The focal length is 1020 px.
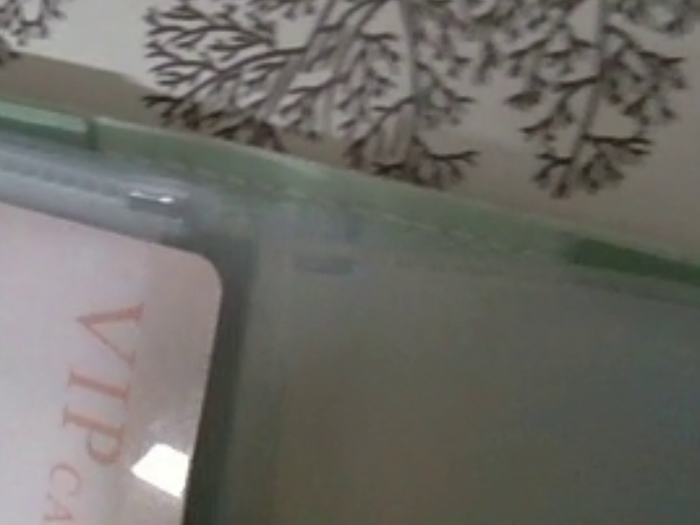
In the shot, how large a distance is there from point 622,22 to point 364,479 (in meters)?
0.045

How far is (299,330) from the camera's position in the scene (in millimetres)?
93

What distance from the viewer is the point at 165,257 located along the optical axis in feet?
0.310

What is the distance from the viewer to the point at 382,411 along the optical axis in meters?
0.093

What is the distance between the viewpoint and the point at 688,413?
0.284 ft

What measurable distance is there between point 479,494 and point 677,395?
0.72 inches

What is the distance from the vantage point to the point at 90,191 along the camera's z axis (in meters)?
0.096

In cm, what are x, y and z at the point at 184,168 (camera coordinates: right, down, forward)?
(-1.6, -0.9, 9.4)

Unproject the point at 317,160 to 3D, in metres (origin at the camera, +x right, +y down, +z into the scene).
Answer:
(-0.003, -0.009, 0.093)

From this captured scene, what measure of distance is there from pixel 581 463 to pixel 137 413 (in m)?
0.040

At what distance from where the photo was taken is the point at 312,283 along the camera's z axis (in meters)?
0.092

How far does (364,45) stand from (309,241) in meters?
0.018

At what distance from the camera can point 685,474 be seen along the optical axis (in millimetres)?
87

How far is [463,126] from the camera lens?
0.292 ft

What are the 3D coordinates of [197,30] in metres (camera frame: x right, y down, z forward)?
(-0.014, -0.022, 0.094)

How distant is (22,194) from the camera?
97mm
